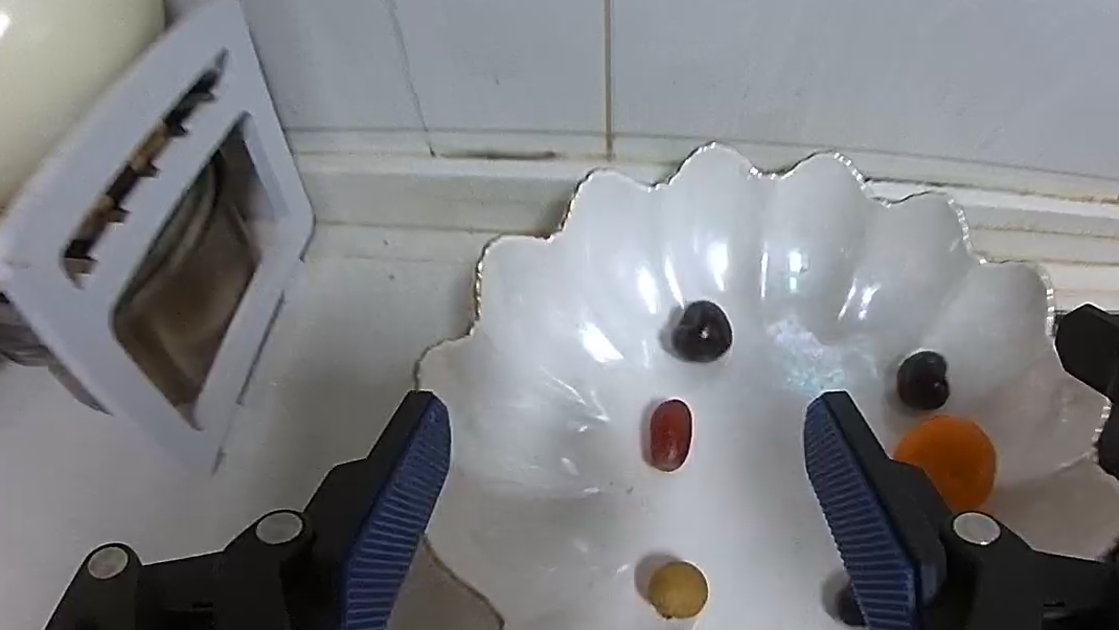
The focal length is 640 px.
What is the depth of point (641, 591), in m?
0.224
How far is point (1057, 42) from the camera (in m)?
0.276
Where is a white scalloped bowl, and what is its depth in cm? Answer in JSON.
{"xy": [529, 298], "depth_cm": 27.4}
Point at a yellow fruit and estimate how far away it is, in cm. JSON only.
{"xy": [676, 586], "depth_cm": 21.2}
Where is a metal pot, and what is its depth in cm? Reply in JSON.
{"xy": [170, 240], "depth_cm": 24.8}
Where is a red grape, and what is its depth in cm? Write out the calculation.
Location: (669, 434)
Opposite edges: (670, 399), (670, 471)
Size in the image = 471 - 399 = 72 px
Actual size ≈ 3.1 cm
Distance from the camera = focal length · actual size / size in the image = 640 · 3.1 / 72 = 27.6 cm
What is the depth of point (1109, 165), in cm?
32.7
